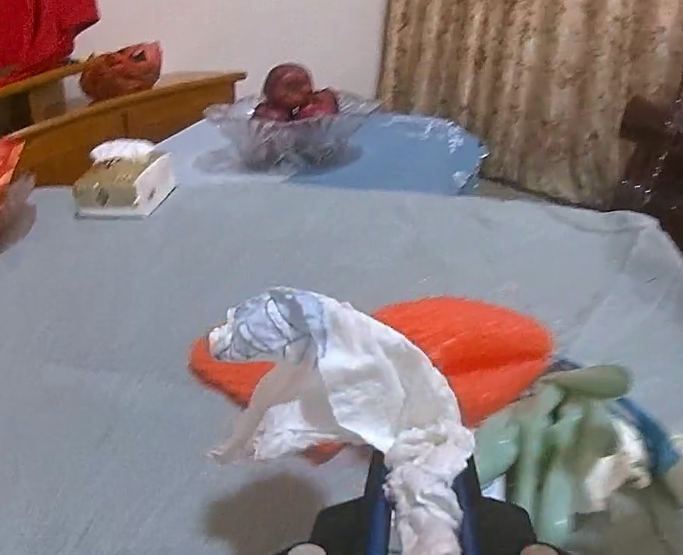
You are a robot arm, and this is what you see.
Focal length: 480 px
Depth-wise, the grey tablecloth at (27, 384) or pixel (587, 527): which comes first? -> Pixel (587, 527).
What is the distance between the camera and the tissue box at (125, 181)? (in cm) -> 53.7 centimeters.
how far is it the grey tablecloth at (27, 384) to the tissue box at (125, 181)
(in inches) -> 12.0 inches.
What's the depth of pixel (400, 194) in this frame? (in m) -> 0.535 meters.
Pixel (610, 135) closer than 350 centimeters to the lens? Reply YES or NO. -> YES.
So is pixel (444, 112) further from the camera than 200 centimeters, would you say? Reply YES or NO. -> YES.
